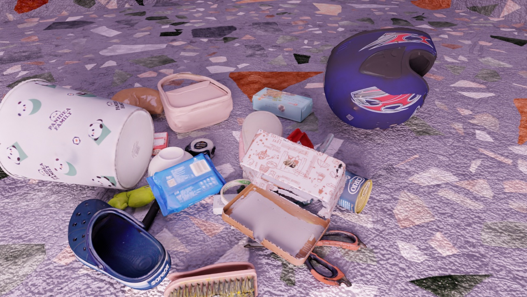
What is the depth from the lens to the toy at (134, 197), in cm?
80.2
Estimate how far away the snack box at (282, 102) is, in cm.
115.9
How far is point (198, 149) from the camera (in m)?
0.94
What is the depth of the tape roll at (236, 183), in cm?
78.7
